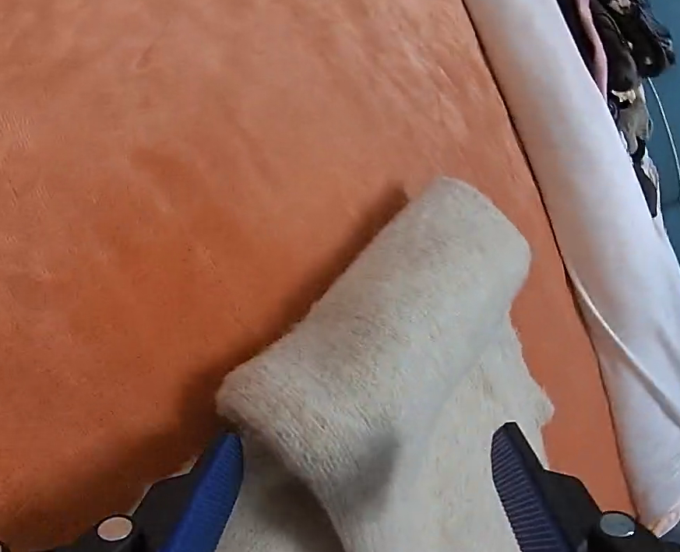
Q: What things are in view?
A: A cream knitted item, an orange fabric surface, a long white padded edge with a pale cord or strip, two blue-padded gripper fingers and a jumble of mostly dark items.
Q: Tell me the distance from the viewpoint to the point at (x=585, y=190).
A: Approx. 65.6cm
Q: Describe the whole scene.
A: A cream, fuzzy knitted item lies partly folded over on a soft orange surface, between two blue-padded gripper fingers. A long white padded edge or roll of fabric runs down the right side. Beyond it, in the top right corner, is a jumble of dark and mixed items.
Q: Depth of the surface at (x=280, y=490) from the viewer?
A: Approx. 13.9cm
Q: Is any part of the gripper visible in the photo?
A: Yes, parts of it can be seen at the bottom edge.
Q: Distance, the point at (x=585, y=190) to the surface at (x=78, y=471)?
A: Approx. 73.2cm
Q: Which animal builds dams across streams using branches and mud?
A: Beavers build dams from branches and mud.
